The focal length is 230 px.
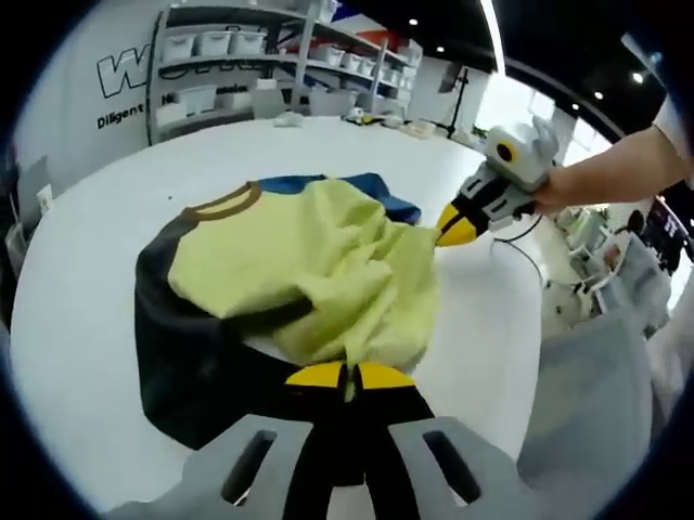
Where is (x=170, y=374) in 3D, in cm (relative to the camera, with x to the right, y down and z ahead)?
(-14.3, 9.1, 12.2)

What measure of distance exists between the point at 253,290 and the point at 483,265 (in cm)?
31.5

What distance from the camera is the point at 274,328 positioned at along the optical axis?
0.176m

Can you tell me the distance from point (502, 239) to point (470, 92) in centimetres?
569.0

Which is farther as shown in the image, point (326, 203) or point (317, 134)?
point (317, 134)

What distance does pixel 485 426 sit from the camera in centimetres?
13.8

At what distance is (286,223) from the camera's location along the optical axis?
290 millimetres

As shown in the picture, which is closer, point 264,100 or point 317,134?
point 317,134

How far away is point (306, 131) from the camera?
0.764 meters

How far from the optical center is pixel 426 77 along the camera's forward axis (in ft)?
12.479

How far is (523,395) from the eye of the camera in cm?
16.0

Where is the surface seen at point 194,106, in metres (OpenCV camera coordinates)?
(-1.405, -1.370, 1.354)

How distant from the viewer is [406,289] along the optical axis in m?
0.221

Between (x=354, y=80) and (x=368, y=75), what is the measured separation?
50.0cm

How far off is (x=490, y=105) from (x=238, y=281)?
236.14 inches

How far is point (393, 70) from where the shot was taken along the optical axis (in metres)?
3.021

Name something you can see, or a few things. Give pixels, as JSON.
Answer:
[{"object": "white desk", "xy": [98, 271]}]
